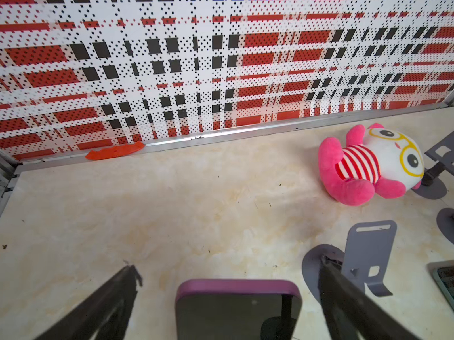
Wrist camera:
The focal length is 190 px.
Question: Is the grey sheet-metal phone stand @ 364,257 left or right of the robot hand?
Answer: right

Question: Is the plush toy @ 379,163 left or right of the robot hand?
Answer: right

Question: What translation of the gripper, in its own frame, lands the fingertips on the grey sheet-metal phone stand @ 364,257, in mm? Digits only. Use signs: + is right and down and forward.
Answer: 153, 91, 85

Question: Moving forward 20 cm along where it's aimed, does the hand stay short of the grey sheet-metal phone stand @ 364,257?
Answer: No

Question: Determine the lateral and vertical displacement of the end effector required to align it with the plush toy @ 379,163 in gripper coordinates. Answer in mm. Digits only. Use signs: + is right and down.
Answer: 261, 51

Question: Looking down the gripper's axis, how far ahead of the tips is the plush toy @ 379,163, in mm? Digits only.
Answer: 229

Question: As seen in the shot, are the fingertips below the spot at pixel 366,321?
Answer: No

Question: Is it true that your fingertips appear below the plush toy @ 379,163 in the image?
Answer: Yes

